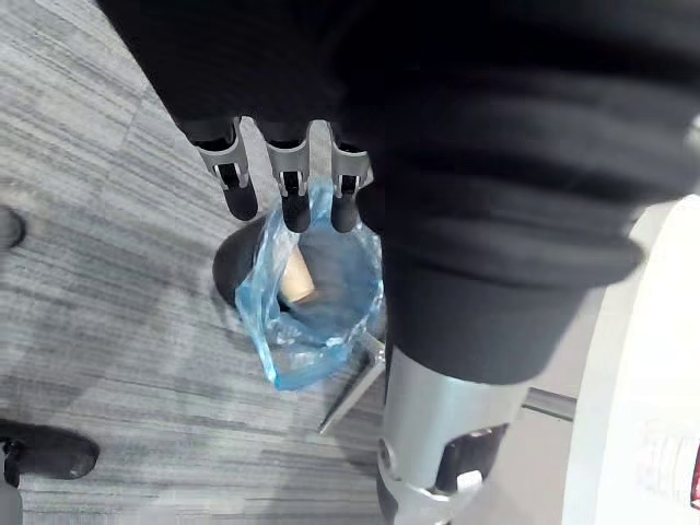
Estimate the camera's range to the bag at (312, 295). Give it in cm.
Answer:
58.8 centimeters
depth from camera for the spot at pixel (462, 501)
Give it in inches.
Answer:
3.3 inches
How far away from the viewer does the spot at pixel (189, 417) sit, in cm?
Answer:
58.3 centimeters
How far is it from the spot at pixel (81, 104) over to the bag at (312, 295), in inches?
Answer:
17.2 inches
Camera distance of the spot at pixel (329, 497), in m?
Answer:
0.780 meters
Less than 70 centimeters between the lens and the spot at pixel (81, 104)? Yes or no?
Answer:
yes
